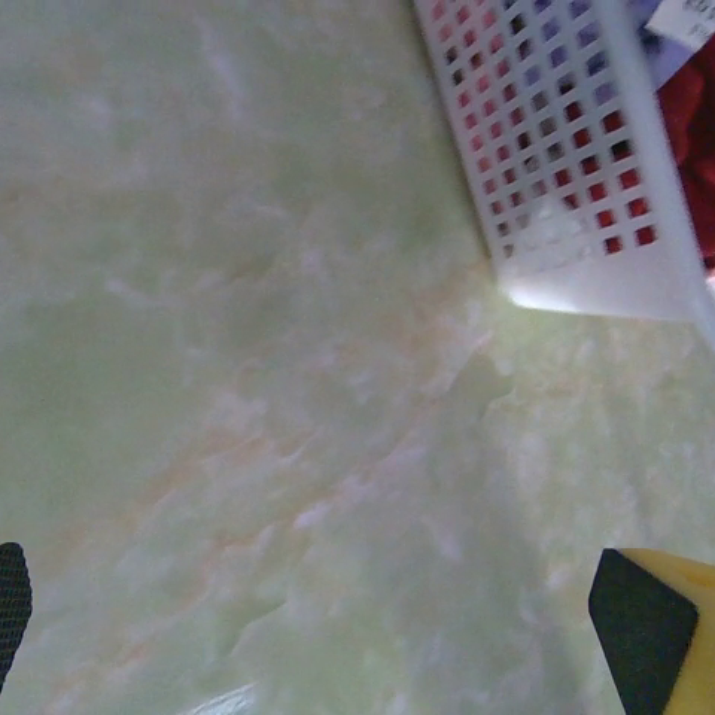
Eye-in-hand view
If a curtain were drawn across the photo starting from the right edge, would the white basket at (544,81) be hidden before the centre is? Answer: yes
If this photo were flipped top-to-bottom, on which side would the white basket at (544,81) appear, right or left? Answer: right
